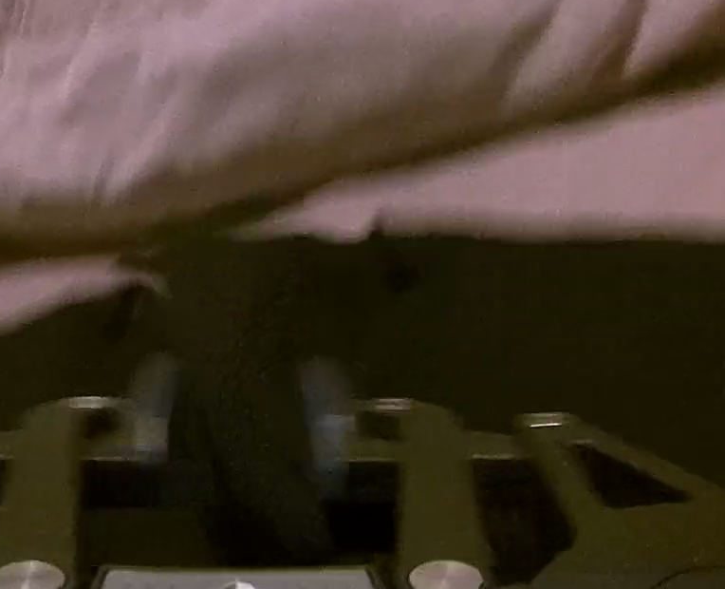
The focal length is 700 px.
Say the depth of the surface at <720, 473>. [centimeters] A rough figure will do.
Roughly 19 centimeters.

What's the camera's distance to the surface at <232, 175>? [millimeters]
393 millimeters.

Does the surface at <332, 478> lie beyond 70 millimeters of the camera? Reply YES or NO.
YES.

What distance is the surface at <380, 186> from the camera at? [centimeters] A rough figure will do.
41 centimeters or so.

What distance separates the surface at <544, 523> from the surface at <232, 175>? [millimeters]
Somewhere around 342 millimeters.

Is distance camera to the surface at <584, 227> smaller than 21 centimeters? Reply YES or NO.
NO.

